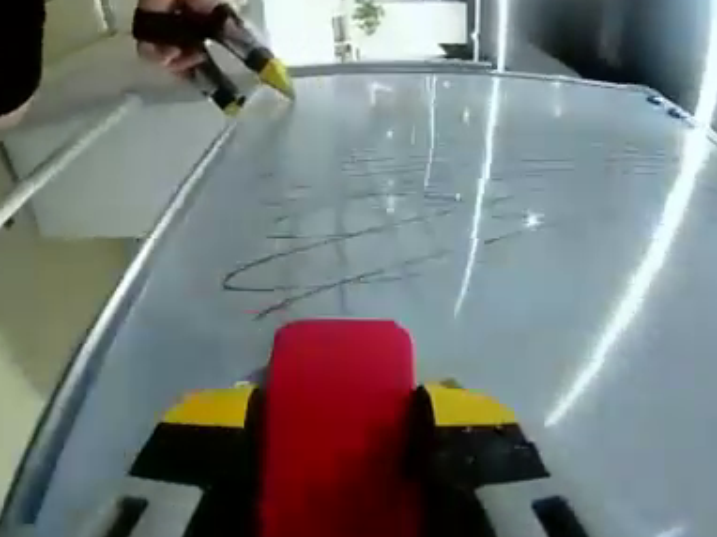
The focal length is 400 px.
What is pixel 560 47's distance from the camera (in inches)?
110.88

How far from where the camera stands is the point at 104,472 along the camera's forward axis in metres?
0.11

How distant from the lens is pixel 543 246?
0.670ft

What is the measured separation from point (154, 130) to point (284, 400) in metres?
0.66

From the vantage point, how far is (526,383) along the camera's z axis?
0.14m

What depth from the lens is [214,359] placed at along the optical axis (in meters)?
0.16

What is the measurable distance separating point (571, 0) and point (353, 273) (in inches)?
143.18

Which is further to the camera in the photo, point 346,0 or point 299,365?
point 346,0

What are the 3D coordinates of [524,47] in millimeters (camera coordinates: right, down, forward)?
(1812, -2264, 3438)

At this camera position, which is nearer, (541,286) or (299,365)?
(299,365)

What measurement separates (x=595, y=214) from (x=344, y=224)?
16.5 cm

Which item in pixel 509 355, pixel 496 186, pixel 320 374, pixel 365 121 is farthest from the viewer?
pixel 365 121

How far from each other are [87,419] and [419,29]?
6.07m

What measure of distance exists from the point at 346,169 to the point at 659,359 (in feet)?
0.75

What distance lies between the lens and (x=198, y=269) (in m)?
0.20

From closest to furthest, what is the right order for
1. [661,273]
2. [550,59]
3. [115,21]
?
1. [661,273]
2. [115,21]
3. [550,59]

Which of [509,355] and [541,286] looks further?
[541,286]

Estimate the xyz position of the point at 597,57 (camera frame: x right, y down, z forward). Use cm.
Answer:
(193.0, -157.2, 235.8)

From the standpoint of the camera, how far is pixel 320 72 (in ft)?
1.50

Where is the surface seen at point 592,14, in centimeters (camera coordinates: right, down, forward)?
(191.3, -191.8, 223.5)

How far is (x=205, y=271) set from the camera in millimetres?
194

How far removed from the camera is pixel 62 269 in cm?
88.6

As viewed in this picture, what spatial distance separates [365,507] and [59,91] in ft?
2.79
